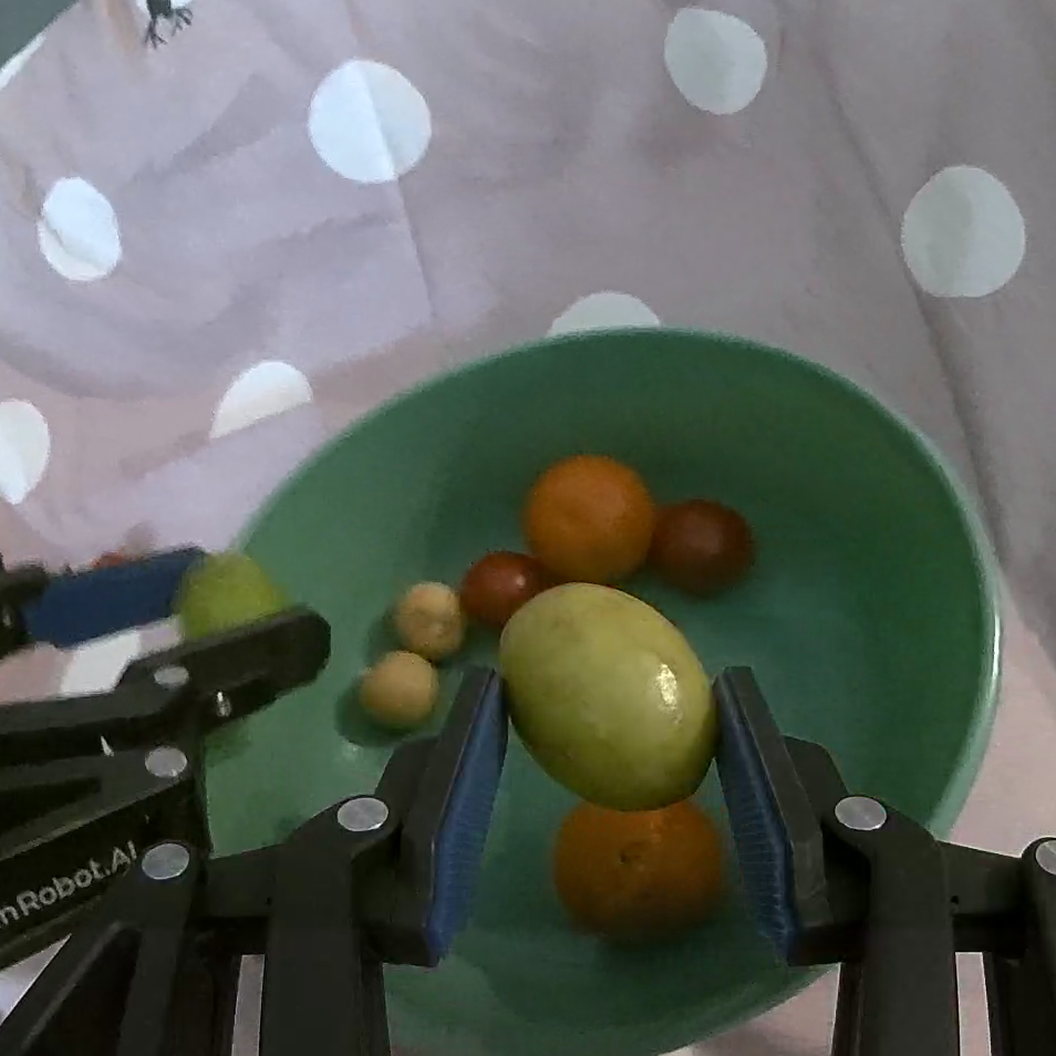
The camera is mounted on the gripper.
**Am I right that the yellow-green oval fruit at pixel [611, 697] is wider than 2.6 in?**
no

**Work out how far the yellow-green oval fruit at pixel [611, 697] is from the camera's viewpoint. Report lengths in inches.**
roughly 4.2 in

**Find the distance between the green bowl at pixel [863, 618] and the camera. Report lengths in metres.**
roughly 0.184 m

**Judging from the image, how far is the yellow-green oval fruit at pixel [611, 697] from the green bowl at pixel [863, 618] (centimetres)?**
roughly 10.6 cm

